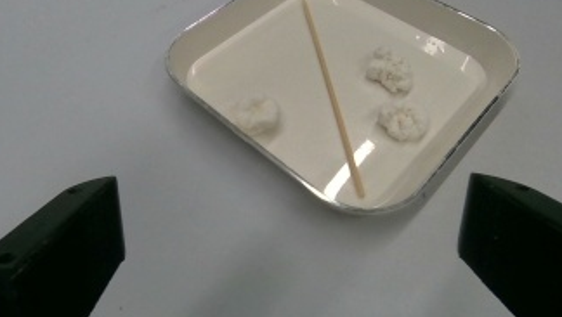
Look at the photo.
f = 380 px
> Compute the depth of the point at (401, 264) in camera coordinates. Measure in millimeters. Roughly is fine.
Around 163 millimeters
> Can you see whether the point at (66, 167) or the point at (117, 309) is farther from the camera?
The point at (66, 167)
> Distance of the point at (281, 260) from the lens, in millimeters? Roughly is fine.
Around 160 millimeters
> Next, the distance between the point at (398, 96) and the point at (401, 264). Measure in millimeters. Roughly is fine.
Around 95 millimeters
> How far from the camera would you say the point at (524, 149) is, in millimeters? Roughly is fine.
Around 200 millimeters
